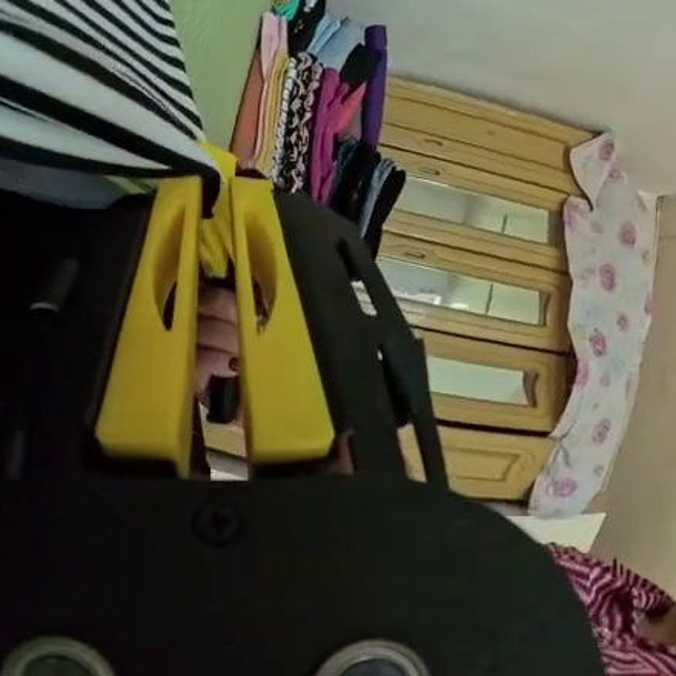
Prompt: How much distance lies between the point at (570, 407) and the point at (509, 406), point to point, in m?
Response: Roughly 0.31 m in a straight line.

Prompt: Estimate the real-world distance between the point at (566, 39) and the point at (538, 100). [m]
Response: ~0.56 m

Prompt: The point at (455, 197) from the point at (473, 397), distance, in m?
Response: ~0.98 m

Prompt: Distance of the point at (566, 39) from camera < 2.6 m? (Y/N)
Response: Y

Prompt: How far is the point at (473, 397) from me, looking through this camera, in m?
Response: 2.18 m.

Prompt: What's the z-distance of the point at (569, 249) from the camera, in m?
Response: 2.08 m.

